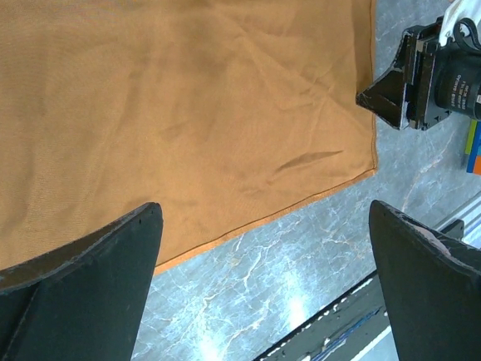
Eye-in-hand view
Measured only along the gripper's pointing direction, how far away from the fingertips is the cloth located at (119, 92)?
13 cm
Is the cloth located at (119, 92) to the gripper's left or to its right?
left
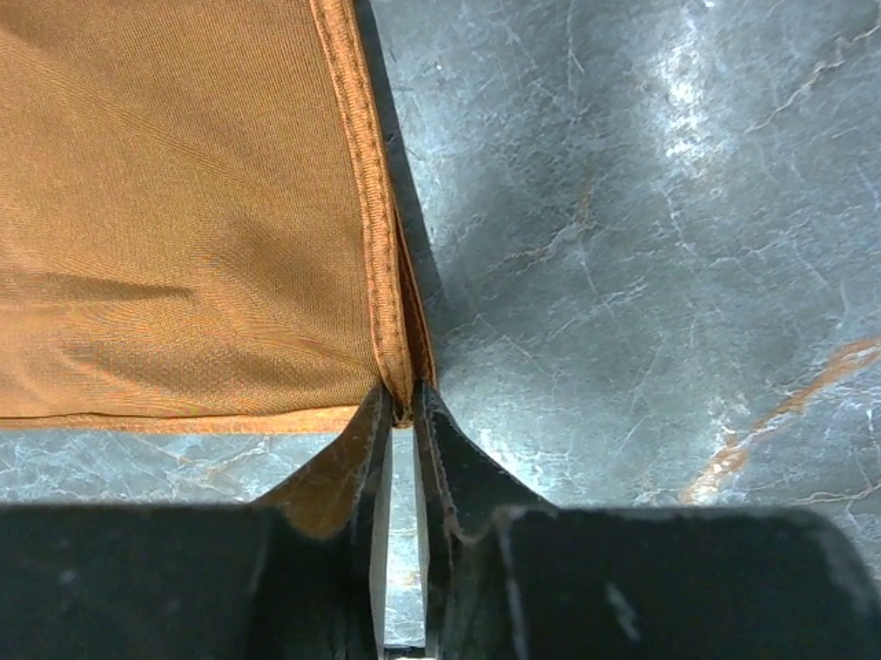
Measured only along the gripper's pointing direction, how far away from the fingertips is the cloth located at (119, 264)?
3 cm
Is the cloth located at (119, 264) to the gripper's left or to its right?
left
